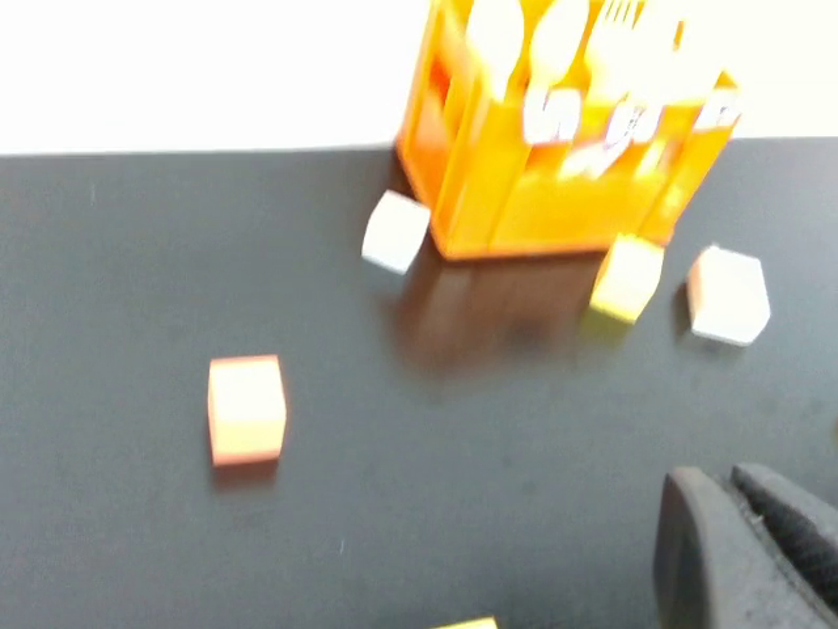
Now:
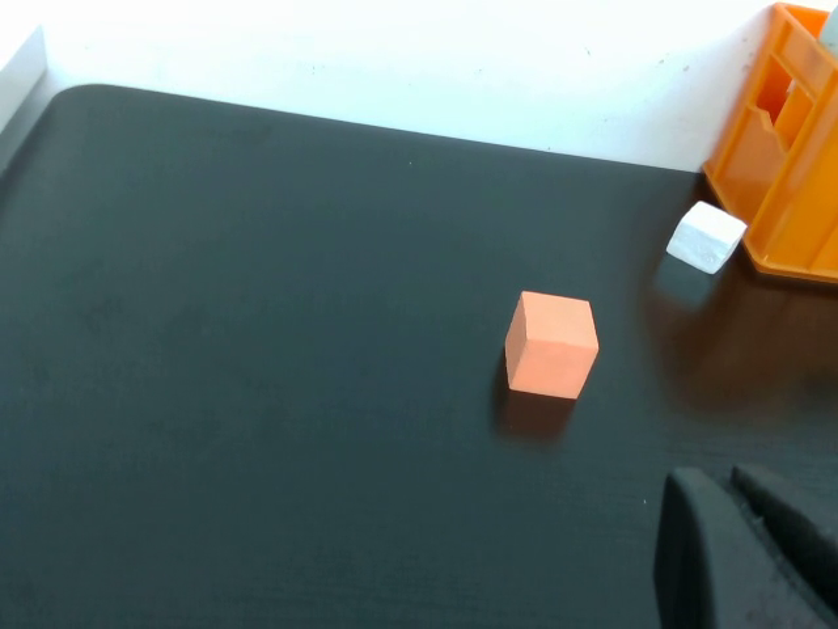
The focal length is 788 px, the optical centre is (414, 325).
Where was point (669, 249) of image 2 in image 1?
[363, 256]
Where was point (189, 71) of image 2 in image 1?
out of view
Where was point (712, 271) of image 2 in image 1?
[404, 269]
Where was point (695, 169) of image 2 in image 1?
[390, 145]
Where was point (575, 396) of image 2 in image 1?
[276, 455]
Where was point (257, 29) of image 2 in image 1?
out of view
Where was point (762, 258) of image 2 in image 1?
[447, 244]
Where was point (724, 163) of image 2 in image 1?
[411, 140]
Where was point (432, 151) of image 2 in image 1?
[115, 175]
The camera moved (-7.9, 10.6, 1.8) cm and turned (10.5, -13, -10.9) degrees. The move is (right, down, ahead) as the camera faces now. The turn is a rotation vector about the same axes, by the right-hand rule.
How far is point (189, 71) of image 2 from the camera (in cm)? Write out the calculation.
Match in image 1: out of view, so can't triangulate
Depth by eye ≈ 58.7 cm
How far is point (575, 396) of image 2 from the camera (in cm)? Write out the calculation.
Match in image 1: (276, 455)
Lens distortion: small
Without the rotation = (276, 455) rotated by (-10.5, 13, 10.9) degrees = (417, 593)
Disparity in y = 593 - 396 = 197 px
Pixels from centre = 593 - 325 = 268 px
Depth = (focal length * move down - pixels from centre * move ahead) / disparity = (788 * 10.6 - 268 * 1.8) / 197 = (8352.8 - 482.4) / 197 = 7870.4 / 197 = 40.0 cm
